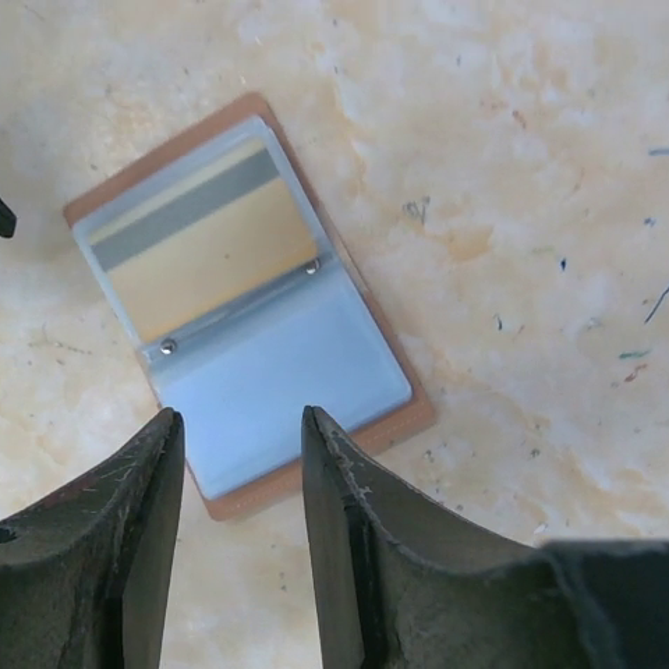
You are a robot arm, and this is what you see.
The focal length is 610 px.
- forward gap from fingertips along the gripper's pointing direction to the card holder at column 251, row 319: 3.6 inches.
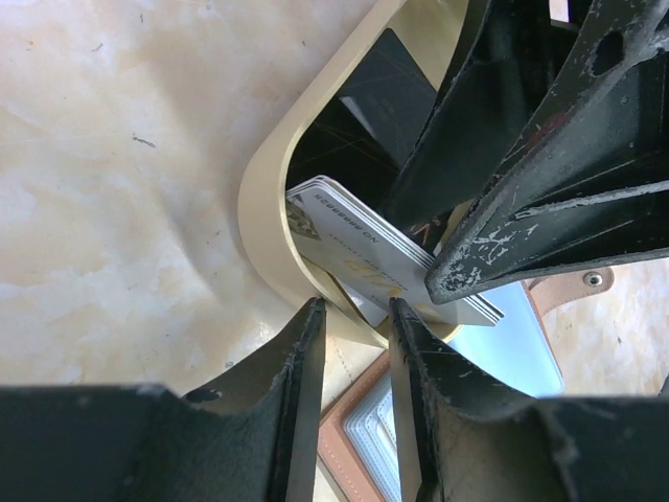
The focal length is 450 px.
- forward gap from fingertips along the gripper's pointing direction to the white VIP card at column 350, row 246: 0.6 inches.
